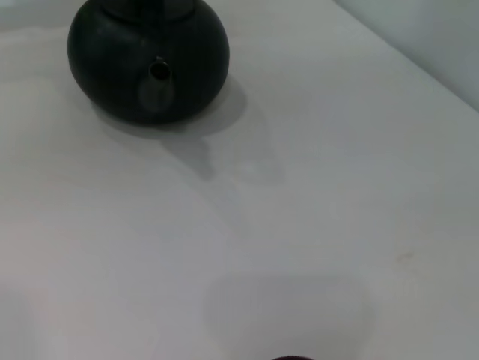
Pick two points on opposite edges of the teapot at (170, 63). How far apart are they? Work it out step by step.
Real size ≈ 12.6 cm
Edges: (69, 63), (228, 63)
Size in pixels = 228 - 69 = 159 px
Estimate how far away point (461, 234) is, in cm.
33.3
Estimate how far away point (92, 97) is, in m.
0.365
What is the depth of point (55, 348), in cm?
24.7
